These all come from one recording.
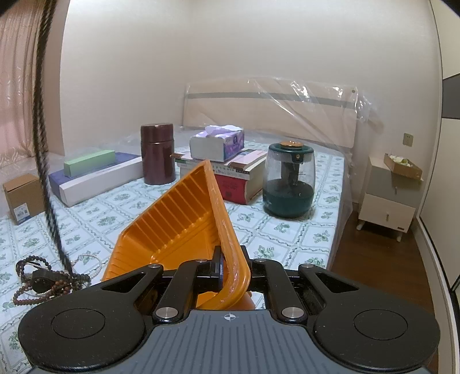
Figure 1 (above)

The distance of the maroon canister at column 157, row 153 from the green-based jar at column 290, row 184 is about 40.6 centimeters.
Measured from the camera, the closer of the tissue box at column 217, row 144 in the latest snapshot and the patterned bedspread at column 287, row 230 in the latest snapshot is the patterned bedspread.
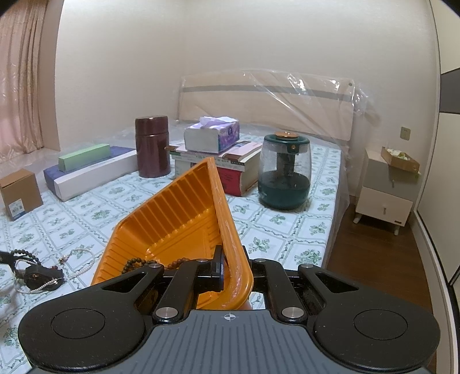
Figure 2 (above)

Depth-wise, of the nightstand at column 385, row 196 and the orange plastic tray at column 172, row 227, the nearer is the orange plastic tray.
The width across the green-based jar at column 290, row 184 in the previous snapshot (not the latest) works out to 11.7 centimeters.
